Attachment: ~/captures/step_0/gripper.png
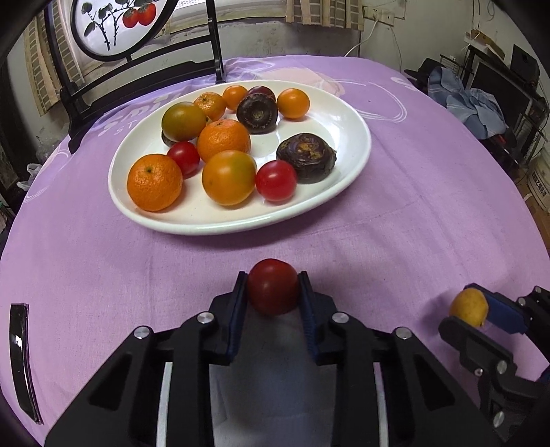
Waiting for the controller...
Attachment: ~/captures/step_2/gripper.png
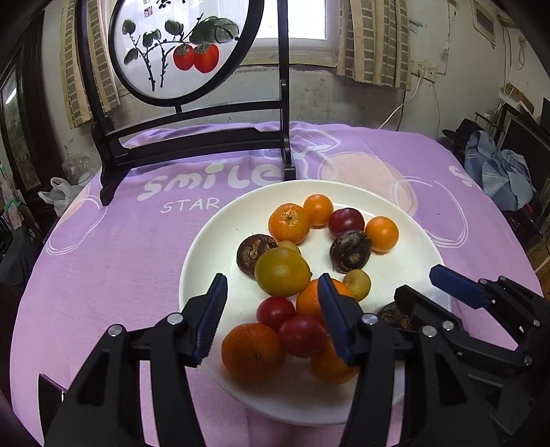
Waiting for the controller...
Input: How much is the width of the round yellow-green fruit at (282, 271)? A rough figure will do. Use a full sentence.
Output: For the round yellow-green fruit at (282, 271), the width is 37 millimetres.
